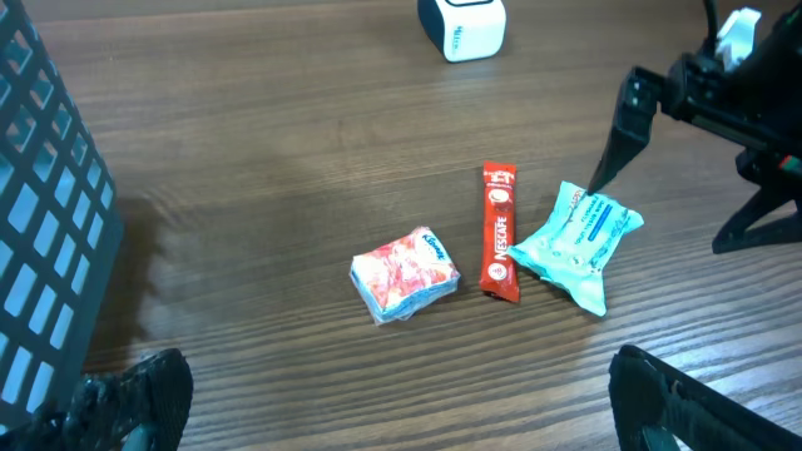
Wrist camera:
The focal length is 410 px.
[request] Is the package at x=567, y=252 still farther away than 44 cm along the line the tool tip is pointing? (yes/no)
[reply] no
[request] fingertips to the red-and-white packet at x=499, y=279 under 44 cm? (yes/no)
[reply] yes
[request] For the package at x=567, y=252, what's the left/right correction for the gripper?
[reply] right: 13.0 cm
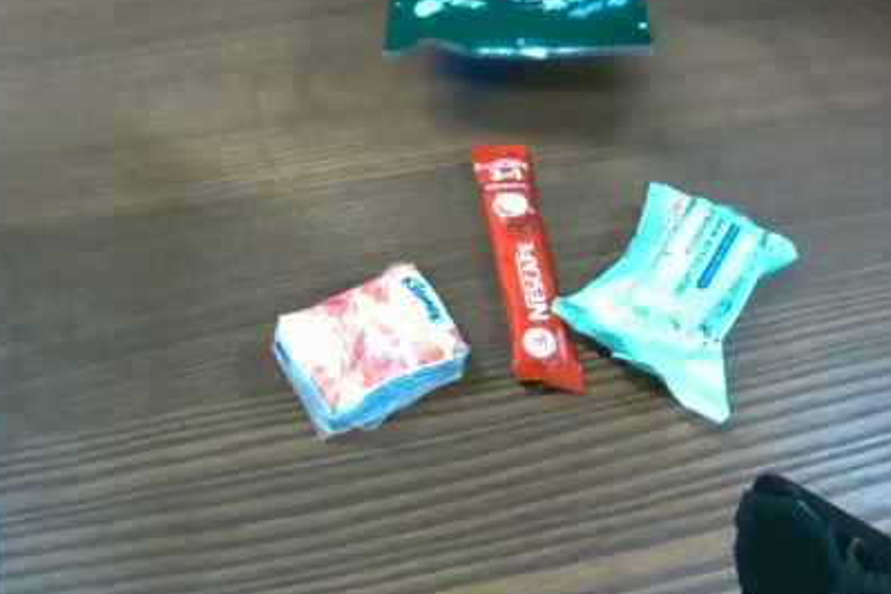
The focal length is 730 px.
[request] Is the teal wipes pack still farther away than 30 cm along the line the tool tip is pointing? (yes/no)
[reply] no
[request] fingertips to the red-and-white packet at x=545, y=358 under 31 cm? (yes/no)
[reply] yes
[request] For the teal wipes pack, what's the left/right correction for the gripper?
[reply] right: 13.0 cm
